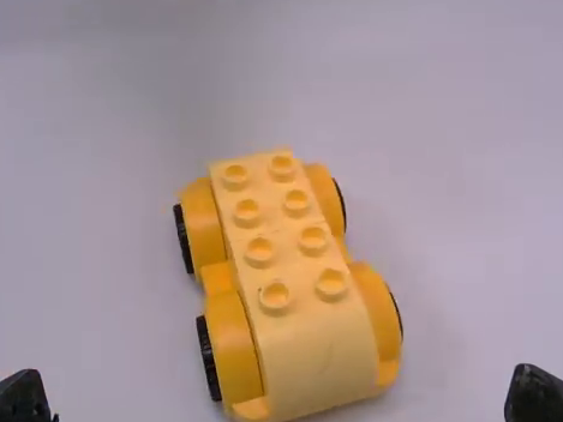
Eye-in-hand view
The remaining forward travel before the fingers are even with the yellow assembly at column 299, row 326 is 31 mm.
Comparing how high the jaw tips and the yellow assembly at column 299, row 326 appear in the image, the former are lower.
